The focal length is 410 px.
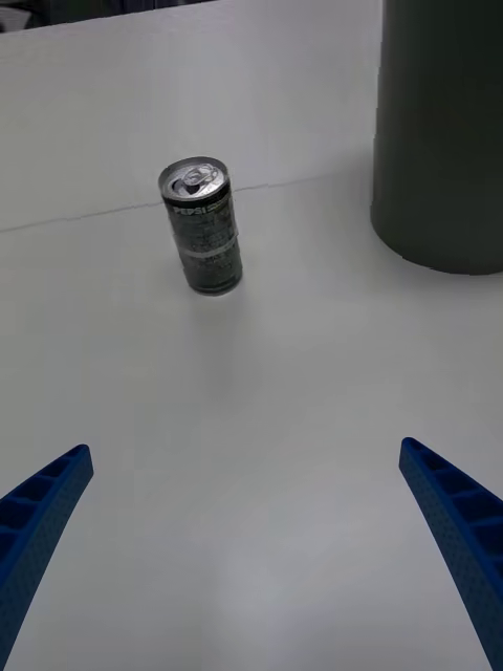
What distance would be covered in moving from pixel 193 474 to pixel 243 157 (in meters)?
0.38

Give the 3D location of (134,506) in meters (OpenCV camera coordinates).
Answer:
(-0.075, 0.110, 0.267)

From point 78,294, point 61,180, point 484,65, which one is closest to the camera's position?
point 484,65

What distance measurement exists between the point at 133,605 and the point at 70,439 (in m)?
0.12

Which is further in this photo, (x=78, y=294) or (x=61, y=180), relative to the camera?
(x=61, y=180)

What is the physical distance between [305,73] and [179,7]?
1.350 ft

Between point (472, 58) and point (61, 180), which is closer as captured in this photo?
point (472, 58)

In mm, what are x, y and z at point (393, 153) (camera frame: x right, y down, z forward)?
(110, -141, 313)

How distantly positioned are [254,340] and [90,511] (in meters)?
0.17

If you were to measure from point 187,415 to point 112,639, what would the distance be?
0.14 metres

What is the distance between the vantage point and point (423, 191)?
0.31 metres

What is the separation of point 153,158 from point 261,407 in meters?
0.37

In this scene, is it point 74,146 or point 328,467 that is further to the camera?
point 74,146

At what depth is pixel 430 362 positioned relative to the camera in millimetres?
310

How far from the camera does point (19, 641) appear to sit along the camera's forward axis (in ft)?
0.75

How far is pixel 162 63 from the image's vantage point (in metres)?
0.68

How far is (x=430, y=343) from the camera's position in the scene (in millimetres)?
320

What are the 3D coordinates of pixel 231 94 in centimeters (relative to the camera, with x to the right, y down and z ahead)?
(-2.8, -35.2, 59.3)

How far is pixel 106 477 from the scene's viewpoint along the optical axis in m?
0.28

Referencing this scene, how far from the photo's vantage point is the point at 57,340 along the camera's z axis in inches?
13.88

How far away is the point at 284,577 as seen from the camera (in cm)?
23.7

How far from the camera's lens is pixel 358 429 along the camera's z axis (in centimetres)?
28.4

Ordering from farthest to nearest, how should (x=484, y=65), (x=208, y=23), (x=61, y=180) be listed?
(x=208, y=23) > (x=61, y=180) > (x=484, y=65)
